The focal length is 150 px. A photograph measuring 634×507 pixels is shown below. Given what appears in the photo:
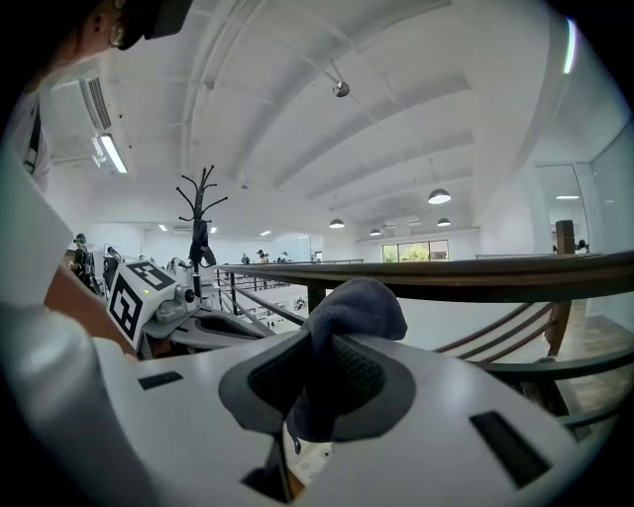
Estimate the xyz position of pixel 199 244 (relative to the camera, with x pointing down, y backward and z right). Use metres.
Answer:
(-0.092, -0.944, -0.889)

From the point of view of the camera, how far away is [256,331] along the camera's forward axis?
172mm

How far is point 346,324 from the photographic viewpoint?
0.316 feet

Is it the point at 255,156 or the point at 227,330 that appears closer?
the point at 227,330

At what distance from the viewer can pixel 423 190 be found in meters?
4.802

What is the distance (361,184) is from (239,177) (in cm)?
430.5

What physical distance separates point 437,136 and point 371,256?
5.397 metres

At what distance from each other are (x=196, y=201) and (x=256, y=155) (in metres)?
3.559

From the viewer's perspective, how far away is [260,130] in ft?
9.115

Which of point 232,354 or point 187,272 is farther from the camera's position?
point 187,272

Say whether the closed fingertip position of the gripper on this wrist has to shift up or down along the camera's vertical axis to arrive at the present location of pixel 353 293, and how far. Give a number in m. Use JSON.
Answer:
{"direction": "up", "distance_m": 0.025}

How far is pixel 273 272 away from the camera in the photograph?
73.8cm

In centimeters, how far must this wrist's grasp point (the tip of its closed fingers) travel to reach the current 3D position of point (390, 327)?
6.4

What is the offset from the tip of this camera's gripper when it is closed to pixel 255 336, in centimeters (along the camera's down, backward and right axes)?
(4.3, -5.4, -7.0)

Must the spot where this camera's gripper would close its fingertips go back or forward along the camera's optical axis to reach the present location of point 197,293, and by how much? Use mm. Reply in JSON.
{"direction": "forward", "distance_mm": 788}

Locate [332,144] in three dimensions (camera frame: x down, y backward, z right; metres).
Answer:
(-3.037, -3.497, 0.356)

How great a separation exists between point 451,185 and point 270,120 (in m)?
6.159

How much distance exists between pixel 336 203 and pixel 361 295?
675.6 cm

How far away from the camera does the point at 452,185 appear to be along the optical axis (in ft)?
13.684

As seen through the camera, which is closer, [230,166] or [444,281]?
[444,281]

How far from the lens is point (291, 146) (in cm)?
345.8

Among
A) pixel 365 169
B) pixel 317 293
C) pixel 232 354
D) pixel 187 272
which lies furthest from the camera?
pixel 365 169

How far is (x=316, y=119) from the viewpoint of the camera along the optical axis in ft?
8.835

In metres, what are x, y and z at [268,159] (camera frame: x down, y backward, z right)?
(-2.820, -3.828, -1.464)

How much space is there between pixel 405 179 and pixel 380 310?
6.089 meters

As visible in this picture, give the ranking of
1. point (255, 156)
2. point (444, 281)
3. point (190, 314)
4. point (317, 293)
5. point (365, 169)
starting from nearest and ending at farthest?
point (190, 314) < point (444, 281) < point (317, 293) < point (255, 156) < point (365, 169)

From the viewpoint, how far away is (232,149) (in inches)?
122.77
